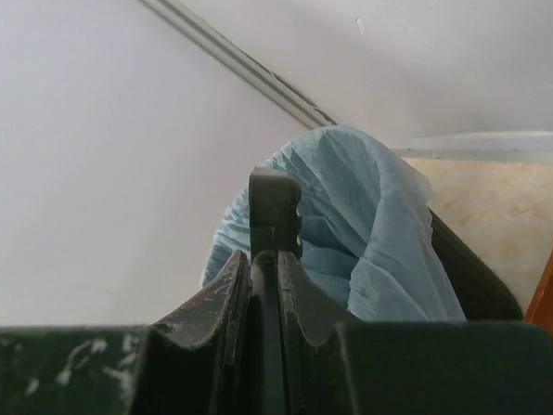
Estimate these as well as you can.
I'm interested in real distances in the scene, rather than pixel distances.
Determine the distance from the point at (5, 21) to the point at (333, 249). 52.7 cm.
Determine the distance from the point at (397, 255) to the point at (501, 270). 28.3 cm.
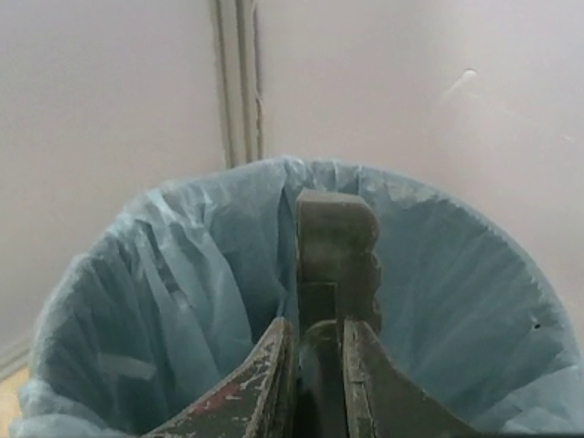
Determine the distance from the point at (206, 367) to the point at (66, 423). 12.8 cm.
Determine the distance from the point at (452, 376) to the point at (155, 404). 16.9 cm.
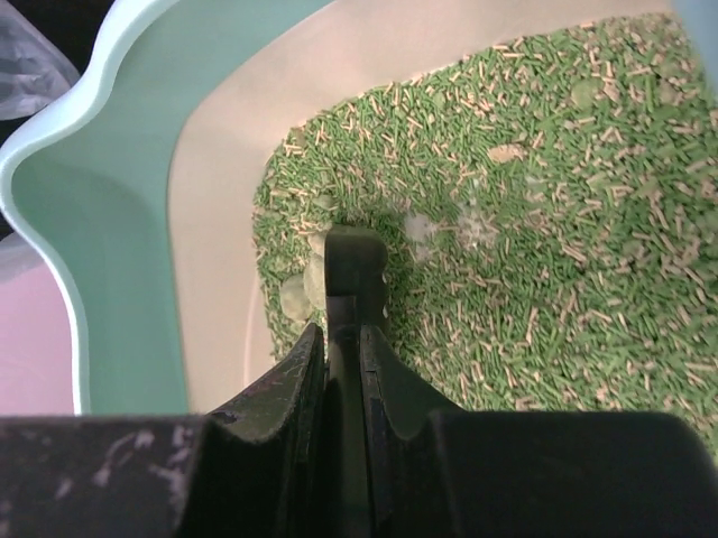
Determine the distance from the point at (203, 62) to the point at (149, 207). 11.3 cm.
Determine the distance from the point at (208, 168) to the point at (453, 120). 15.2 cm.
